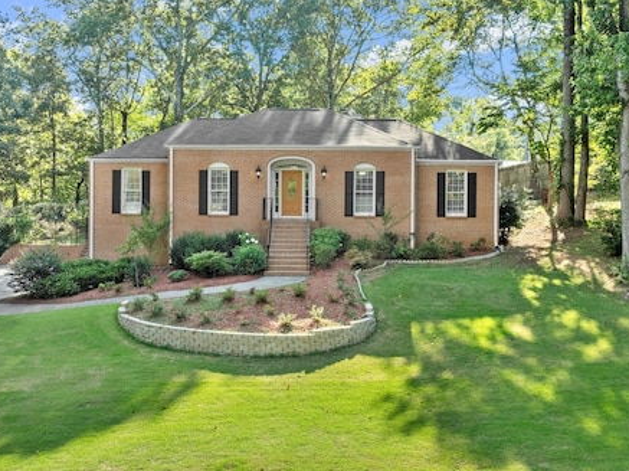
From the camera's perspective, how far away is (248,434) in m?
6.39

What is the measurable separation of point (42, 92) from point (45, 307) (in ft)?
78.6

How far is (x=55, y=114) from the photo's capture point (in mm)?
32018

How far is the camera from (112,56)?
96.5 ft

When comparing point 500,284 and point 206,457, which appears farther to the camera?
point 500,284

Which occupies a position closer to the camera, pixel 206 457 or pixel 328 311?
pixel 206 457

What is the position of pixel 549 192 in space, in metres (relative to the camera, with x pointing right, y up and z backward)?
(11.15, 2.10, -23.59)

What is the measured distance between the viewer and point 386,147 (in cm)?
1679

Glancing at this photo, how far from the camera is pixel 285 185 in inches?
689

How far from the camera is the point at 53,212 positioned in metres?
25.8

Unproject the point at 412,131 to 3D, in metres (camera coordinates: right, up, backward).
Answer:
(3.99, 4.28, -19.89)

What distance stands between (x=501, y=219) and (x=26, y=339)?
1594 cm

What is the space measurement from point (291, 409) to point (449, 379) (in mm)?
2749

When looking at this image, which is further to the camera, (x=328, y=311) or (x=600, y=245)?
(x=600, y=245)

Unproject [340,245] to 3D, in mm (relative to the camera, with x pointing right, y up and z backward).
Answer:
(835, -310, -16125)

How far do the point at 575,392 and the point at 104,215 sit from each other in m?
15.6

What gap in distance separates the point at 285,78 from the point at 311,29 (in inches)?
145

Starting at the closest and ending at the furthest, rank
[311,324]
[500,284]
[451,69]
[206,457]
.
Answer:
[206,457], [311,324], [500,284], [451,69]

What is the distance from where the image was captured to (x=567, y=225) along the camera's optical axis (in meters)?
19.6

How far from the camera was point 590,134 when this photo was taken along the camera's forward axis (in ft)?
65.0

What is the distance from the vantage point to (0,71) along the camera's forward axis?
92.8 ft

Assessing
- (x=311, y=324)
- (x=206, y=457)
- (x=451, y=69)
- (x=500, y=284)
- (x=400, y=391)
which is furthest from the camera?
(x=451, y=69)

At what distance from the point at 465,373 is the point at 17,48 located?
1387 inches
